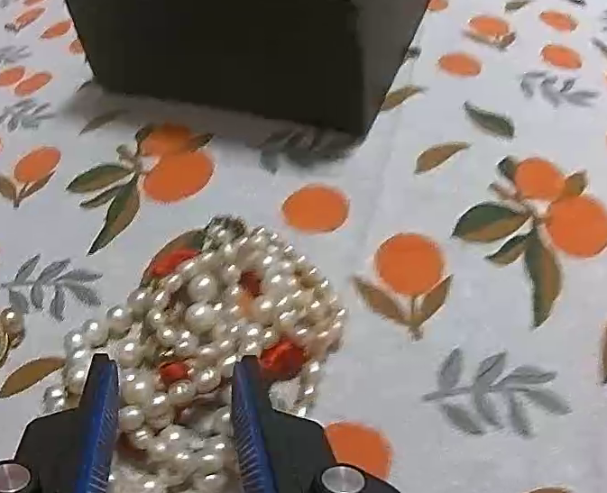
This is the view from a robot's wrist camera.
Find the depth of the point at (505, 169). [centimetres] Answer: I'd estimate 18.5 cm.
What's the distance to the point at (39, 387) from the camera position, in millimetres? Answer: Roughly 142 mm from the viewpoint.
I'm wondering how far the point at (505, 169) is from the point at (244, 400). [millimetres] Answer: I'd say 127 mm.
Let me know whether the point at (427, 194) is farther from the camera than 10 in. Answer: no
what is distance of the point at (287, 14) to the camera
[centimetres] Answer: Somewhere near 17.0 cm.
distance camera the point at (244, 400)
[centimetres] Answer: It's roughly 10.6 cm from the lens.
